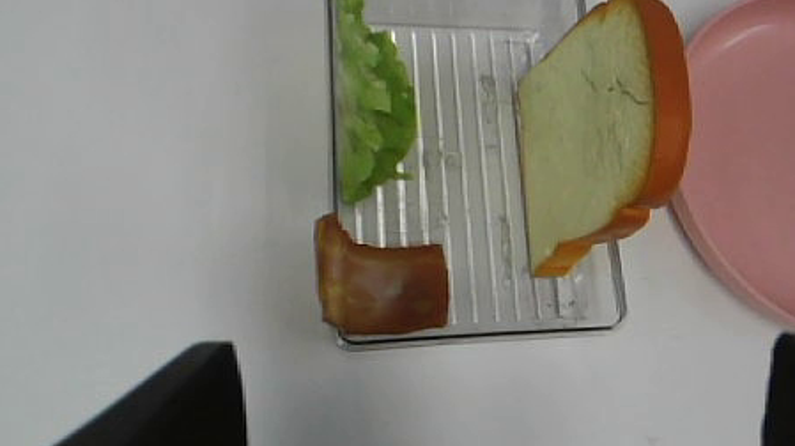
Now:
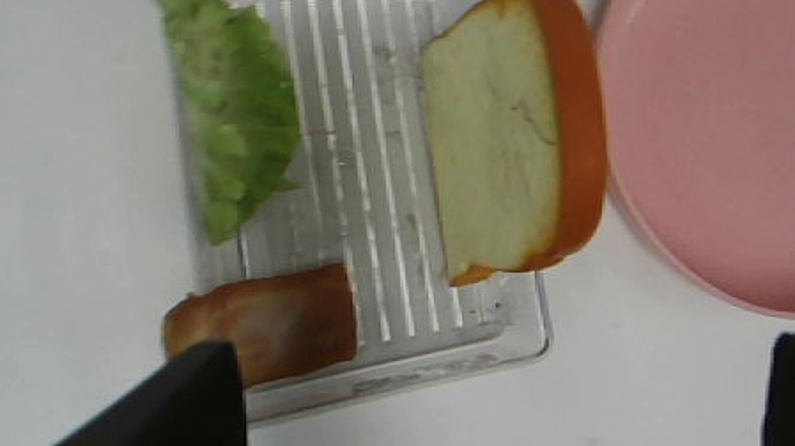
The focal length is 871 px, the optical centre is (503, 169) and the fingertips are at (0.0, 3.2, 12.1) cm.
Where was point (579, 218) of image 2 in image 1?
[666, 166]
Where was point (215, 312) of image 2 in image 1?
[343, 247]
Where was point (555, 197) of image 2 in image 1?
[646, 147]
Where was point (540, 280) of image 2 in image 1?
[618, 265]
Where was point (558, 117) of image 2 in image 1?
[653, 81]
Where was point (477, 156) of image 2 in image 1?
[570, 146]
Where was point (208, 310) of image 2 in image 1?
[340, 239]
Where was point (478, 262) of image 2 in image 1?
[565, 239]
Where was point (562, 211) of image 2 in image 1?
[652, 158]
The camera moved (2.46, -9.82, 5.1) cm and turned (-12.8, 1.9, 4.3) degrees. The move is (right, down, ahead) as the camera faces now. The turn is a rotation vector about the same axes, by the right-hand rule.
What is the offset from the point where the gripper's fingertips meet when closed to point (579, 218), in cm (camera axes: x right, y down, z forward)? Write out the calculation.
Same point in image 1: (666, 166)
Lens distortion: small
With the camera's turn undone = (666, 166) rotated by (12.8, -1.9, -4.3) degrees = (632, -43)
Parallax in y = -43 - 218 = -261 px
Pixels from centre = -43 - 169 = -212 px
Depth = (focal length * move down - pixels from centre * move ahead) / parallax = (871 * (-9.82) - (-212) * 5.1) / (-261) = (-8553.22 - (-1081.2)) / (-261) = -7472.02 / (-261) = 28.6 cm
Right of the camera = (x - centre x) * depth / focal length = (579 - 503) * 28.6 / 871 = 2.5 cm
Down from the camera = (y - centre y) * depth / focal length = (218 - 169) * 28.6 / 871 = 1.6 cm
From the fingertips = (right, down, depth) - fingertips = (2.5, 1.6, 28.6) - (0.0, 3.2, 12.1) = (2.5, -1.6, 16.5) cm
Between the fingers? no
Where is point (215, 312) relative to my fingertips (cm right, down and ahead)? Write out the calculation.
Same point in image 1: (343, 247)
Lens distortion: small
With the camera's turn undone = (343, 247) rotated by (12.8, -1.9, -4.3) degrees = (311, 65)
Parallax in y = 65 - 312 = -247 px
Pixels from centre = 65 - 169 = -104 px
Depth = (focal length * move down - pixels from centre * move ahead) / parallax = (871 * (-9.82) - (-104) * 5.1) / (-247) = (-8553.22 - (-530.4)) / (-247) = -8022.82 / (-247) = 32.5 cm
Right of the camera = (x - centre x) * depth / focal length = (215 - 503) * 32.5 / 871 = -10.7 cm
Down from the camera = (y - centre y) * depth / focal length = (312 - 169) * 32.5 / 871 = 5.3 cm
From the fingertips = (right, down, depth) - fingertips = (-10.7, 5.3, 32.5) - (0.0, 3.2, 12.1) = (-10.7, 2.1, 20.4) cm
Between the fingers? no
